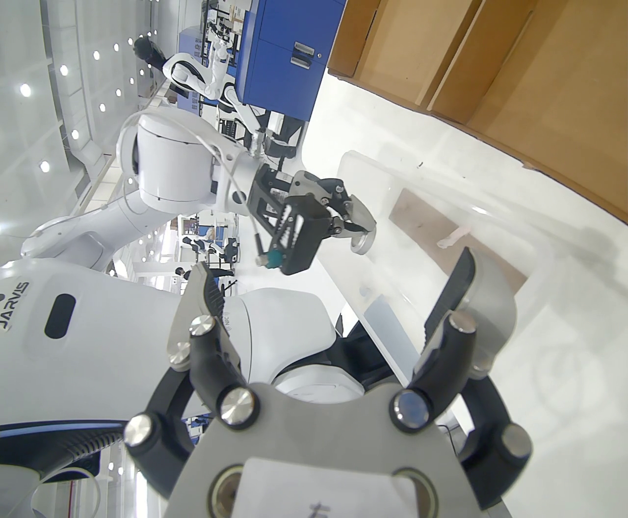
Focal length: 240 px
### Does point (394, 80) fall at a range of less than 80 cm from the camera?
Yes.

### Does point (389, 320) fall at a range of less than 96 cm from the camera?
Yes.

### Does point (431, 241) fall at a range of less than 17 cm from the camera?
No.

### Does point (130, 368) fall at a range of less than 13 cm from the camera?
No.

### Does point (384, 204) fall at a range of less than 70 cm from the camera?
Yes.

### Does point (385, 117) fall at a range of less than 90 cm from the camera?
Yes.

